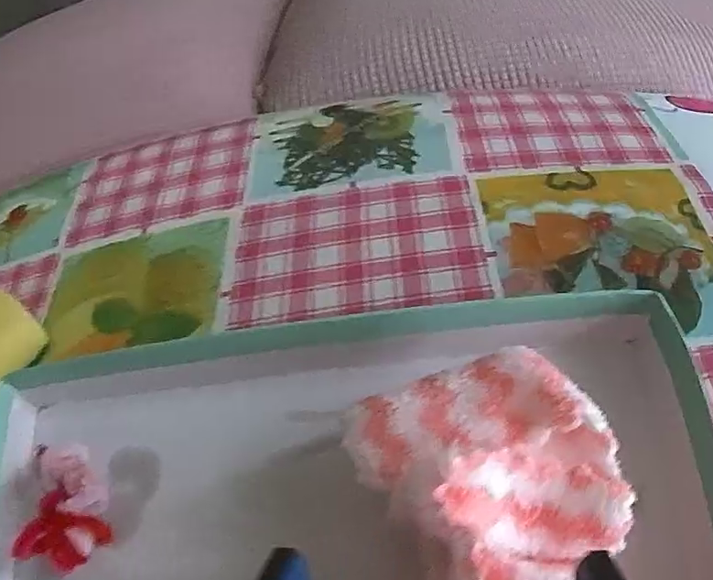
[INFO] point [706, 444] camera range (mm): 158
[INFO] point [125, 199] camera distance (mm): 337
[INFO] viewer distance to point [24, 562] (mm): 196
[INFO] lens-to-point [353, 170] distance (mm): 313
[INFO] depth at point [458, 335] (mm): 210
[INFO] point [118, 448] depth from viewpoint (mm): 222
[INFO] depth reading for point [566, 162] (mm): 293
